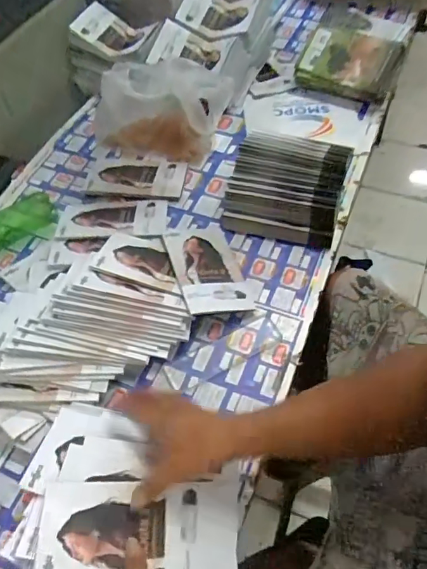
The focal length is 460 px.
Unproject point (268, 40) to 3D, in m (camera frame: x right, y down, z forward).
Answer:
(0.125, -0.557, 1.046)

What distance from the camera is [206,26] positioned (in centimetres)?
97.7

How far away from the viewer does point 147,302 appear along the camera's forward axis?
24.89 inches

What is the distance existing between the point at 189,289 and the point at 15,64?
2.073ft

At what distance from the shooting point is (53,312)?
0.61m

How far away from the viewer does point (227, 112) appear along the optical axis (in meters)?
0.94

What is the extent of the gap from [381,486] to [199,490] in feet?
0.64

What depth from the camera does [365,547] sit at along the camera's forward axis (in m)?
0.47

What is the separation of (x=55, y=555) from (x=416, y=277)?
141.2cm

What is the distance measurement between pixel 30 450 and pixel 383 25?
1.01m

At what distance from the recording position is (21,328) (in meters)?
0.61

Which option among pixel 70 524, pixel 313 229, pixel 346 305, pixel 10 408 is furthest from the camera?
pixel 313 229

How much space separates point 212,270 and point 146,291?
10.8 cm

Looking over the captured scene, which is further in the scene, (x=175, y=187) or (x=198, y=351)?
(x=175, y=187)

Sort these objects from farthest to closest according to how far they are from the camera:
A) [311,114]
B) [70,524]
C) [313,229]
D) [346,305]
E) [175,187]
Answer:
[311,114], [175,187], [313,229], [346,305], [70,524]

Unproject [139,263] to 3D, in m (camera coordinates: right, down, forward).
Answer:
(-0.111, -0.031, 0.682)

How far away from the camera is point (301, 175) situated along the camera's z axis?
74.1 centimetres

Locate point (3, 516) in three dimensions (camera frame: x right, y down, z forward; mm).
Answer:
(-247, 273, 539)

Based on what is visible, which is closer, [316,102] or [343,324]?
[343,324]

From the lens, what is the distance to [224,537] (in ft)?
1.59

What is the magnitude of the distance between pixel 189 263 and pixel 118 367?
18.6 centimetres

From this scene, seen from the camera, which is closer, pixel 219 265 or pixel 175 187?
pixel 219 265

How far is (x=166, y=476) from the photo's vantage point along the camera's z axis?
465mm
